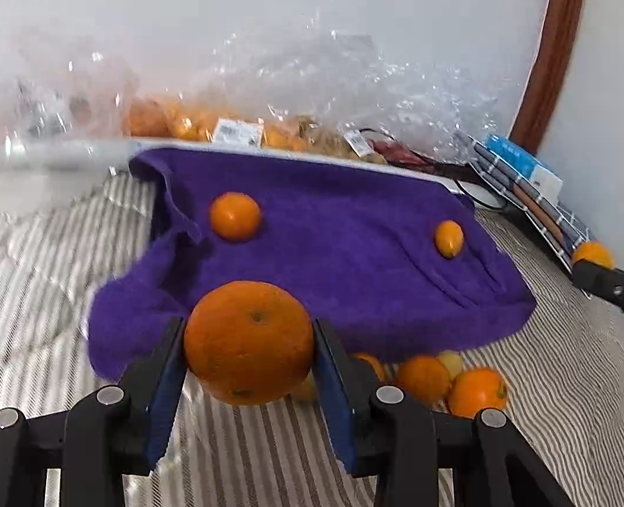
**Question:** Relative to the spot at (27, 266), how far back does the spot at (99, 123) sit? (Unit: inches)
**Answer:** 3

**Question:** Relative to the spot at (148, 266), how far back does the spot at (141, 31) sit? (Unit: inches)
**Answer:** 7

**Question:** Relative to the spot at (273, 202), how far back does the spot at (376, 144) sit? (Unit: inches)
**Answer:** 6

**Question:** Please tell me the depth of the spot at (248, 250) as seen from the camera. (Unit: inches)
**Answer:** 11

